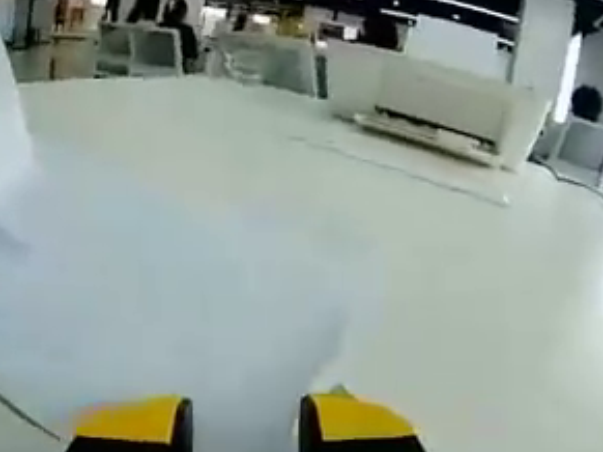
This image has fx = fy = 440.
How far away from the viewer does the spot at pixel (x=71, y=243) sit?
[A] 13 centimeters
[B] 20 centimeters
[B]
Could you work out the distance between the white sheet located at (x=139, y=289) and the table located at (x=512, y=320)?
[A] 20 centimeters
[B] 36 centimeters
[A]
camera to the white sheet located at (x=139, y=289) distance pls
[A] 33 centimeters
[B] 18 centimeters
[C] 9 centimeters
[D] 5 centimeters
[B]
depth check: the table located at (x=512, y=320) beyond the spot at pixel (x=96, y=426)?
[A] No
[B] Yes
[B]
